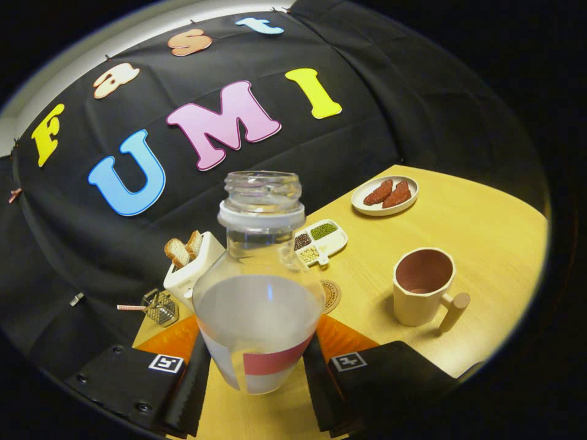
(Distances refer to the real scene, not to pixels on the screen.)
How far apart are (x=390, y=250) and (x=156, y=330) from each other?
66.9 centimetres

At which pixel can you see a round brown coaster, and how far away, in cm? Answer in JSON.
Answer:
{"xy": [331, 295], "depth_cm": 34.2}

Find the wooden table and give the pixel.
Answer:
(475,219)

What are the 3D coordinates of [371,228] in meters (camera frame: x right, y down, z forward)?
(0.205, 0.022, 0.496)

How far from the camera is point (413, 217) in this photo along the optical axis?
0.453 metres

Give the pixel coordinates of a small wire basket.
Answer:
[161,307]

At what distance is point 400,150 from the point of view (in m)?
0.925

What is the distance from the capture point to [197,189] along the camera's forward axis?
63.5cm

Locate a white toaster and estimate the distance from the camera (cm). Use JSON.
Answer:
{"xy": [191, 269], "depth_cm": 32.9}

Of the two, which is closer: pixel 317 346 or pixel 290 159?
pixel 317 346

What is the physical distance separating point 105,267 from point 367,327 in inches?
37.33

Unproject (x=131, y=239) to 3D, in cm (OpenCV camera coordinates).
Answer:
(-60.7, 8.2, 57.6)

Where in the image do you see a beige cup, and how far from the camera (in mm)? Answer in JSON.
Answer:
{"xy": [423, 288], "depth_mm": 251}

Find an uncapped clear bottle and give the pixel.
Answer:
(260, 288)

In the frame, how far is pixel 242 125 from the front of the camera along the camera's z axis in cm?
63.4

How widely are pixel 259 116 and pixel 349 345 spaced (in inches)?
30.68

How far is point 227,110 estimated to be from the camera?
0.601 meters

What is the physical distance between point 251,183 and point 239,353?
0.088 meters

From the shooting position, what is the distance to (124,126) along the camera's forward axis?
470 mm

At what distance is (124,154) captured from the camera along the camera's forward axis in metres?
0.502

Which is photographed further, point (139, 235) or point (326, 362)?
point (139, 235)

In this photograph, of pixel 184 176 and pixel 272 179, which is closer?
pixel 272 179

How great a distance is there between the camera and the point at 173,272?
0.359 metres
